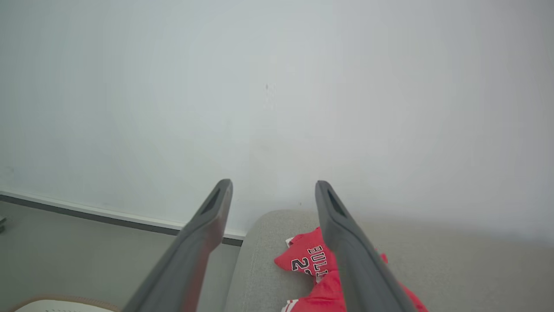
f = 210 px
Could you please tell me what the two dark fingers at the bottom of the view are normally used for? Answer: They are normally used for gripping and picking up objects.
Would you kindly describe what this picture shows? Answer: Two dark gripper fingers reach towards a crumpled red jersey-like fabric with lettering on a grey upholstered surface, with a plain white wall behind.
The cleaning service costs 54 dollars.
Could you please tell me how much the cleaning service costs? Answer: 54 dollars
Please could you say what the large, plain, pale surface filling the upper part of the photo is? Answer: A white wall
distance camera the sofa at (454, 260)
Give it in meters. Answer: 0.438
